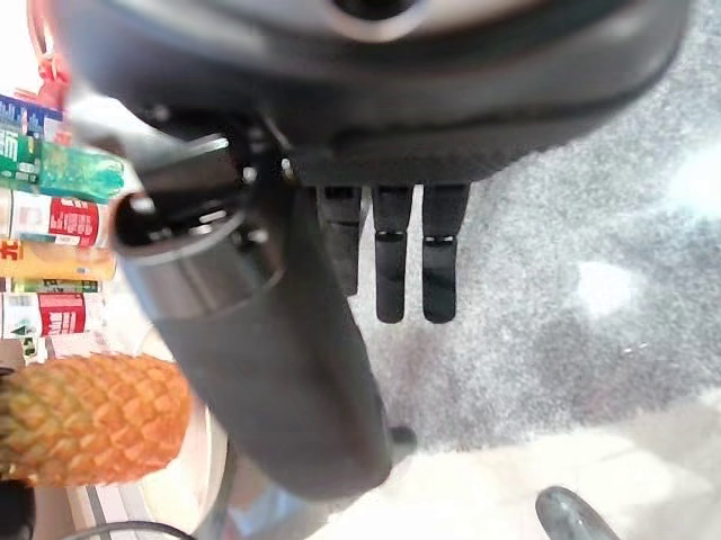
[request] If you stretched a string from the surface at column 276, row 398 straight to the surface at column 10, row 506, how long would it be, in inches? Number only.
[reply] 8.8
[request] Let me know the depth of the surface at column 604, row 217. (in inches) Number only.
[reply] 14.7
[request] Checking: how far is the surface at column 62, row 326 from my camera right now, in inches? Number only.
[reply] 15.7
